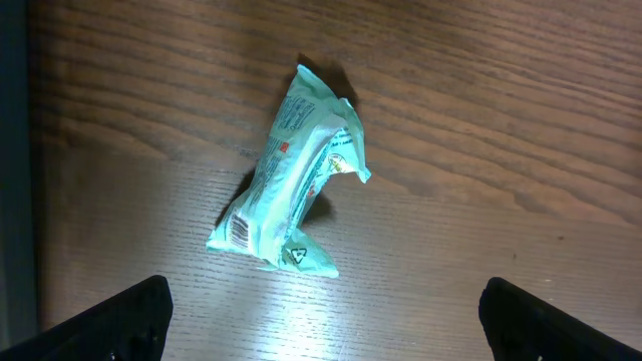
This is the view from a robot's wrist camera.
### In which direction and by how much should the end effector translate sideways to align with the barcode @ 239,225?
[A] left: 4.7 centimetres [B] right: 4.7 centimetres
[A] left: 4.7 centimetres

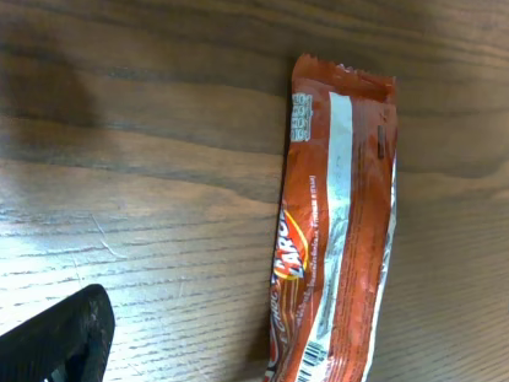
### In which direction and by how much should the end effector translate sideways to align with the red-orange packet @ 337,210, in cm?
Right: 1.4 centimetres.

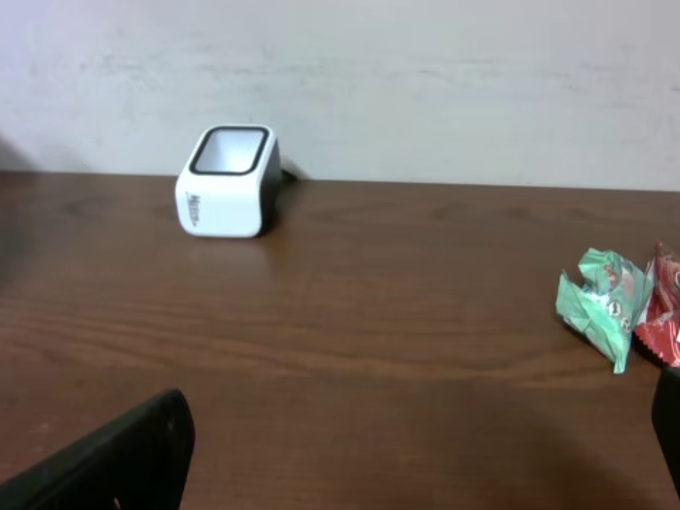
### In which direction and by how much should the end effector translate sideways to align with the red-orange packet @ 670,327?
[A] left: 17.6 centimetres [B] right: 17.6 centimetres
[B] right: 17.6 centimetres

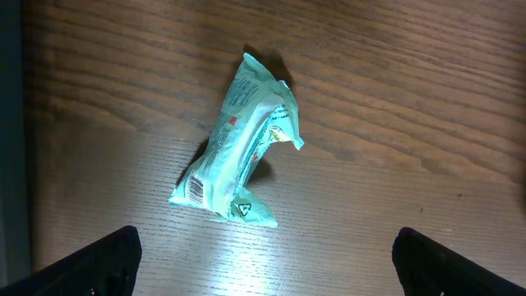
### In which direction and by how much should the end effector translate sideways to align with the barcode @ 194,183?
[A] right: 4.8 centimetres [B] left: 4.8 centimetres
[B] left: 4.8 centimetres

